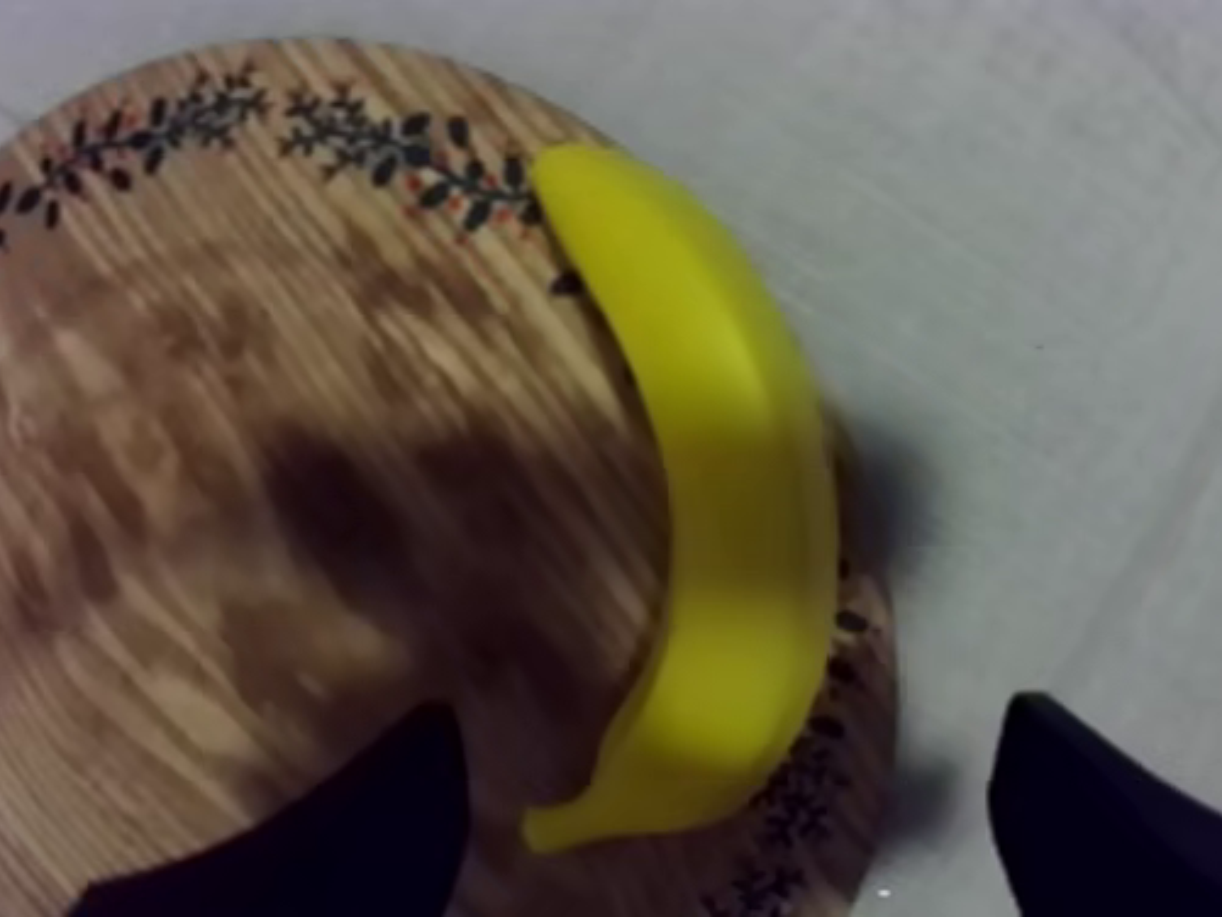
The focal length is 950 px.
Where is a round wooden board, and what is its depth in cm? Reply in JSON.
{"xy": [159, 488], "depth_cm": 21.9}
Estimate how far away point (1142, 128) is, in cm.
22.4
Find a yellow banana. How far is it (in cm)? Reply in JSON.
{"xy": [720, 464], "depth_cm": 18.8}
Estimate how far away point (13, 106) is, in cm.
21.9
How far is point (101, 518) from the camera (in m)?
0.218
